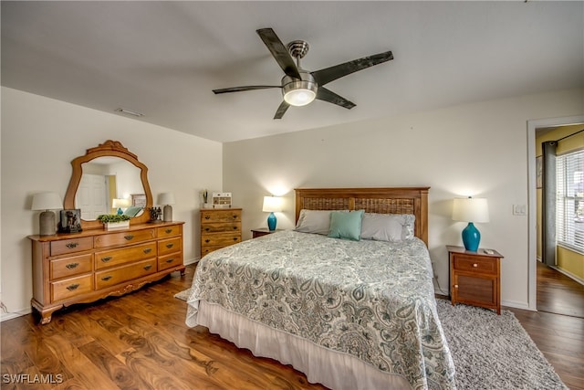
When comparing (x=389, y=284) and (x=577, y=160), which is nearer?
(x=389, y=284)

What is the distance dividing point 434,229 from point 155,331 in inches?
137

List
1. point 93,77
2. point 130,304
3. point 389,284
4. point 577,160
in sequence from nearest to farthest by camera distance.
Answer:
point 389,284, point 93,77, point 130,304, point 577,160

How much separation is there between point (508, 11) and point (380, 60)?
2.75 feet

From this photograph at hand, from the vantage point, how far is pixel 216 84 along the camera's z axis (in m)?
2.42

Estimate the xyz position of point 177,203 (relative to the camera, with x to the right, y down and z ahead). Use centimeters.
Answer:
(-211, 15, 429)

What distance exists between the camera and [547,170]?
152 inches

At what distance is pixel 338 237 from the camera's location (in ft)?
10.0

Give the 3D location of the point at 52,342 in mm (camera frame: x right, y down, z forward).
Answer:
(-2156, 1331, 2096)

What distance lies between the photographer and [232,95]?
268cm

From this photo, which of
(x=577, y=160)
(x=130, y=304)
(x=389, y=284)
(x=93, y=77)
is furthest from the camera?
(x=577, y=160)

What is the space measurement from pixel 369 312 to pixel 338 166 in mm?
2699

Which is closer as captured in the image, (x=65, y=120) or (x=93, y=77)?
(x=93, y=77)

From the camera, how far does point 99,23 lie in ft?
5.14

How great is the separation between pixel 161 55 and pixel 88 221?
98.1 inches

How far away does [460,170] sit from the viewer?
9.92ft

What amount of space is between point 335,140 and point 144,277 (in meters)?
3.51

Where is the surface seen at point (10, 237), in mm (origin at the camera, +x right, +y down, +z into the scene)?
(-3056, 456, 2527)

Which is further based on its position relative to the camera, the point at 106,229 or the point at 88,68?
the point at 106,229

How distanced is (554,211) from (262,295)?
199 inches

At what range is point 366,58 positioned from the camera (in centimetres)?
155

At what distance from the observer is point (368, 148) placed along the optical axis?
359 centimetres

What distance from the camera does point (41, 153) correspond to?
273 centimetres
